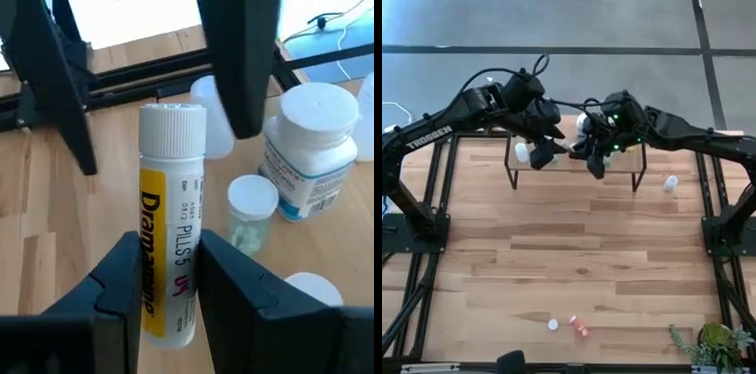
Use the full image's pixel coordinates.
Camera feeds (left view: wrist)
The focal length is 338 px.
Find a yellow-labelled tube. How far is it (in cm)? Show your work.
Position in the image: (169, 242)
Opposite edges: (140, 224), (200, 226)
Apparent size = √((200 − 140)² + (226 − 224)²) = 60 px
True size ≈ 1.7 cm
Depth = focal length × true size / apparent size = 338 × 1.7 / 60 = 9.6 cm
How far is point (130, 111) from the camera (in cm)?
55.4
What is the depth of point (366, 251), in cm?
21.4
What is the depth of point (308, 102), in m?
0.185
